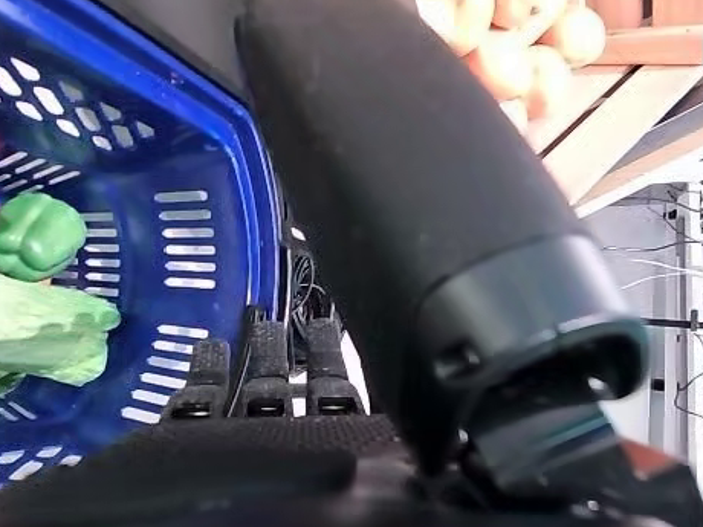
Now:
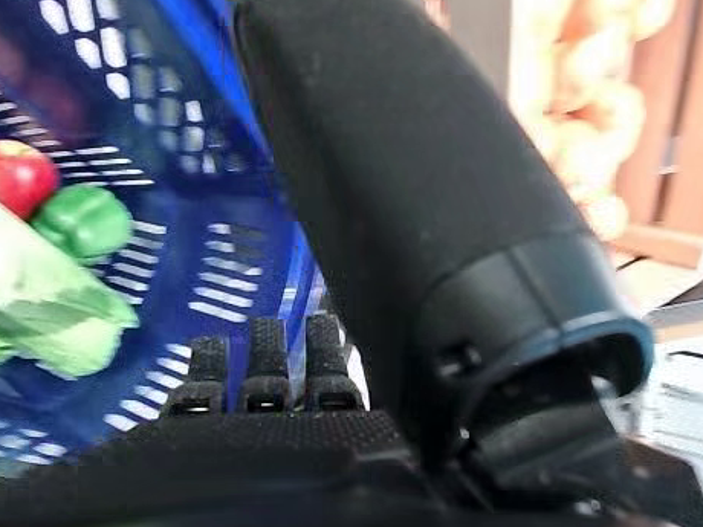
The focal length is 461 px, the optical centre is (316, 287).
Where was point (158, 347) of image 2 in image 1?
[148, 331]
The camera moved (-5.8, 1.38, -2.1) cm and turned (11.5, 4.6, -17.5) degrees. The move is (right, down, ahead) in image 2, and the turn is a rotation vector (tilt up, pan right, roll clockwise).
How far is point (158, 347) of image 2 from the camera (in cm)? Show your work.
Match in image 1: (148, 331)
Lens distortion: small
Without the rotation = (148, 331) rotated by (-11.5, -4.6, 17.5) degrees = (79, 366)
Parallax in x = 79 − 158 = -79 px
Pixels from centre = 79 − 316 = -237 px
Depth = (focal length × move right − pixels from centre × move ahead) / parallax = (461 × (-5.8) − (-237) × (-2.1)) / (-79) = (-2673.8 − 497.7) / (-79) = -3171.5 / (-79) = 40.1 cm
